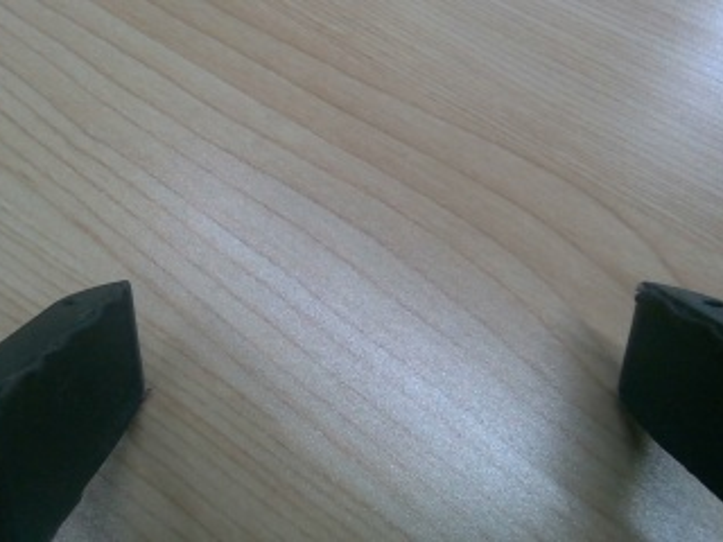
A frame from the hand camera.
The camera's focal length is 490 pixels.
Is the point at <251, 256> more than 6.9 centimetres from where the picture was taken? yes
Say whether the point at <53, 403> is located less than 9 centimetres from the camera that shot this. yes
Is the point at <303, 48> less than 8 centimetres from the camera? no
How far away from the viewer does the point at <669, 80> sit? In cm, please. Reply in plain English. About 13.9 centimetres from the camera.
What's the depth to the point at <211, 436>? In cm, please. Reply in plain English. Looks like 9.3 centimetres.
